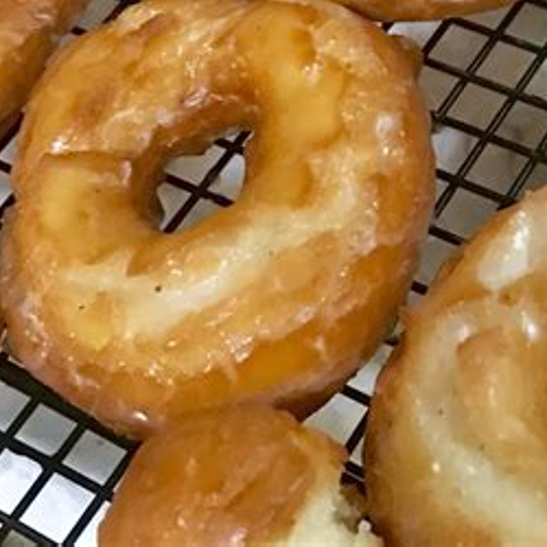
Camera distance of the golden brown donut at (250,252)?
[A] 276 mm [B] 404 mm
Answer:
B
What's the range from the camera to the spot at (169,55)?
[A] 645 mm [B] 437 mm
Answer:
B
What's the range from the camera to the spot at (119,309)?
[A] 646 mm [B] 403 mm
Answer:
B
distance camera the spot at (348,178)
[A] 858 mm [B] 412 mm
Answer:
B
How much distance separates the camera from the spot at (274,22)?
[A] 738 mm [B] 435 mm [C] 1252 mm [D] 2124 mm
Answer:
B
